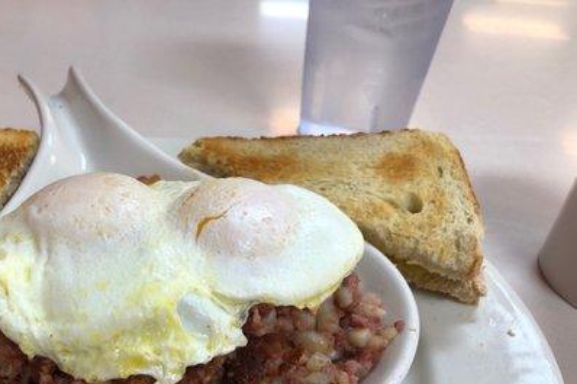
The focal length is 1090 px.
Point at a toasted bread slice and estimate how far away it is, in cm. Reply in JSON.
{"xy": [377, 194], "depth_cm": 42.4}
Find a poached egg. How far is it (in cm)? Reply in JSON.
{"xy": [155, 270], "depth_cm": 30.9}
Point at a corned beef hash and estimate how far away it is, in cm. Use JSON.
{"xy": [161, 322], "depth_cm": 30.4}
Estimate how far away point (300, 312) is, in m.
0.32
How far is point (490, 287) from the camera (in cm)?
38.9
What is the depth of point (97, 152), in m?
0.45
